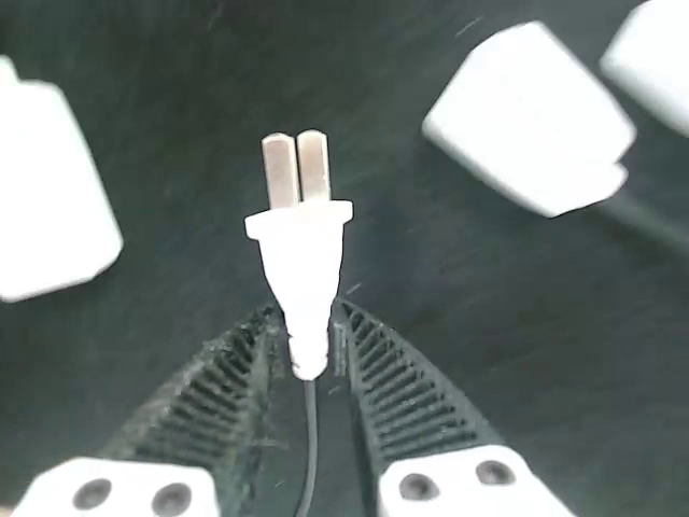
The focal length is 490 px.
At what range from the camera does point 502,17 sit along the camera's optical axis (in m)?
0.143

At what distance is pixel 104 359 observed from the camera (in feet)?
0.520

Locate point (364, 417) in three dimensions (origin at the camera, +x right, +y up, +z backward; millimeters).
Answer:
(5, -29, -88)

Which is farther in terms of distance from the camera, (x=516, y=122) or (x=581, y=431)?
(x=581, y=431)

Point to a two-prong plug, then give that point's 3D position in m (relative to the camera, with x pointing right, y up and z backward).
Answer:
(303, 242), at (-0.008, 0.002, -0.104)

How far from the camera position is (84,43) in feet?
0.439

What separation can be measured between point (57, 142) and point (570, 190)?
144 millimetres

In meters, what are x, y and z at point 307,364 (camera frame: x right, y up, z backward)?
(-0.008, -0.027, -0.120)

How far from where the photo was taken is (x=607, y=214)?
163 millimetres

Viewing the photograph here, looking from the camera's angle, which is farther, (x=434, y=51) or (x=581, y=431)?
(x=581, y=431)

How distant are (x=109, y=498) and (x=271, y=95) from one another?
0.360 ft

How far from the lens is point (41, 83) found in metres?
0.135

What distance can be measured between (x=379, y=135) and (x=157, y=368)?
104 millimetres

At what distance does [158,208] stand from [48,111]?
38mm

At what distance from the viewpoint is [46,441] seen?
0.164 metres

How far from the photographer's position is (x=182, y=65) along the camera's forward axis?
0.452 feet

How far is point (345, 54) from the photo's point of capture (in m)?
0.141

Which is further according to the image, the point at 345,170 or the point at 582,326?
the point at 582,326
